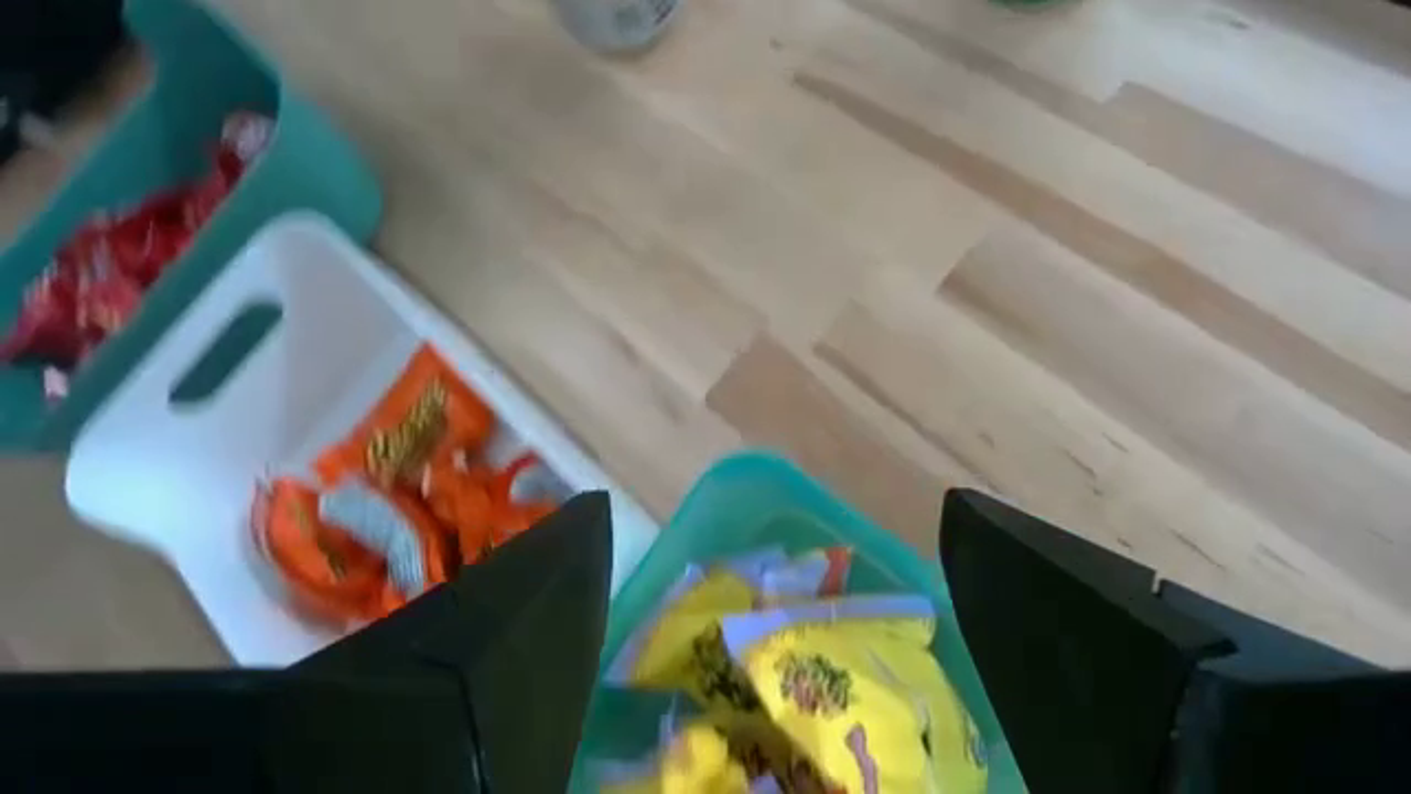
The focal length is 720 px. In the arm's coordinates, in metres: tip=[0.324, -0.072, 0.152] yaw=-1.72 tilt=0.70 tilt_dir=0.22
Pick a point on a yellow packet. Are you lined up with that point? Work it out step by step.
Yellow packet: at (834, 660)
Where the gripper would land if lowered straight down: (878, 571)
Offset right in the picture: about -0.010 m
Offset up in the picture: about -0.027 m
Picture right, in the arm's axes = (cos(yaw), sin(yaw)) = (cos(-1.72), sin(-1.72)) = (-0.149, -0.989)
Picture up, in the arm's axes = (-sin(yaw), cos(yaw)) = (0.989, -0.149)
Move = offset right * picture right + offset up * picture up = -0.010 * (-0.149, -0.989) + (-0.027) * (0.989, -0.149) = (-0.025, 0.014) m
Target = tip + move = (0.324, -0.072) + (-0.025, 0.014) = (0.299, -0.058) m
Length of the move = sqrt((-0.025)^2 + 0.014^2) = 0.029 m
Lined up (within 0.02 m)? 0.029 >= 0.02, so no
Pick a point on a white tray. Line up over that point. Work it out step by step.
White tray: at (168, 462)
Where the gripper would land if lowered straight down: (878, 571)
Offset right in the picture: about -0.272 m
Offset up in the picture: about 0.042 m
Picture right, in the arm's axes = (cos(yaw), sin(yaw)) = (cos(-1.72), sin(-1.72)) = (-0.149, -0.989)
Picture up, in the arm's axes = (-sin(yaw), cos(yaw)) = (0.989, -0.149)
Move = offset right * picture right + offset up * picture up = -0.272 * (-0.149, -0.989) + 0.042 * (0.989, -0.149) = (0.082, 0.263) m
Target = tip + move = (0.324, -0.072) + (0.082, 0.263) = (0.406, 0.191) m
Length of the move = sqrt(0.082^2 + 0.263^2) = 0.275 m
Lined up already (within 0.02 m)? 0.275 >= 0.02, so no
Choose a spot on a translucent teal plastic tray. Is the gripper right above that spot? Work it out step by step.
Translucent teal plastic tray: at (212, 80)
Where the gripper would land if lowered straight down: (878, 571)
Offset right in the picture: about -0.314 m
Offset up in the picture: about 0.243 m
Picture right, in the arm's axes = (cos(yaw), sin(yaw)) = (cos(-1.72), sin(-1.72)) = (-0.149, -0.989)
Picture up, in the arm's axes = (-sin(yaw), cos(yaw)) = (0.989, -0.149)
Move = offset right * picture right + offset up * picture up = -0.314 * (-0.149, -0.989) + 0.243 * (0.989, -0.149) = (0.287, 0.274) m
Target = tip + move = (0.324, -0.072) + (0.287, 0.274) = (0.611, 0.202) m
Length of the move = sqrt(0.287^2 + 0.274^2) = 0.397 m
Lined up (within 0.02 m)? 0.397 >= 0.02, so no
